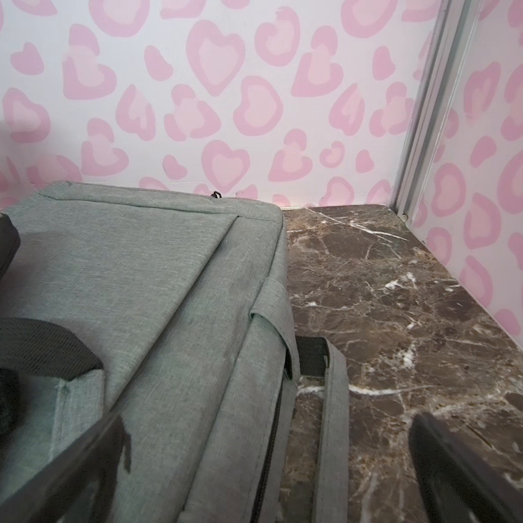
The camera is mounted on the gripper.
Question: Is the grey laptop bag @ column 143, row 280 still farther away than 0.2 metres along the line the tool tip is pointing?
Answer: no

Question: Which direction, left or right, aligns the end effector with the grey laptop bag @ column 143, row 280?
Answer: My answer: left.

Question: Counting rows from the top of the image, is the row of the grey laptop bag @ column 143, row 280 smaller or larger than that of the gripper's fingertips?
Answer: The row number is smaller for the grey laptop bag @ column 143, row 280.

